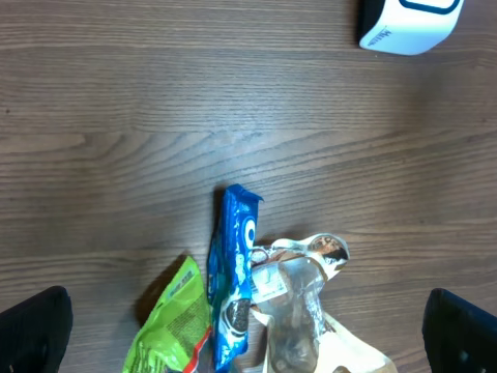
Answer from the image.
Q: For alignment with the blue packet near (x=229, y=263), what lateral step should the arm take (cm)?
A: Left: 1.4cm
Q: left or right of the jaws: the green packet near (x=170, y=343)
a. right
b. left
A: b
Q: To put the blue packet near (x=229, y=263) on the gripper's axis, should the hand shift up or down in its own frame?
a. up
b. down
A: b
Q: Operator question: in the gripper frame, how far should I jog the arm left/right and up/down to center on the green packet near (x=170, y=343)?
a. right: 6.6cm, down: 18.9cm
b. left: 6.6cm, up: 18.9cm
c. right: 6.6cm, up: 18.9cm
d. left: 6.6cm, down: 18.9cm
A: d
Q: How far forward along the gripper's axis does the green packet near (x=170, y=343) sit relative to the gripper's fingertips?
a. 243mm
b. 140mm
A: b
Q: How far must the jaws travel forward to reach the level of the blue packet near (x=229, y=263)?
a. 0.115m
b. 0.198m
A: b
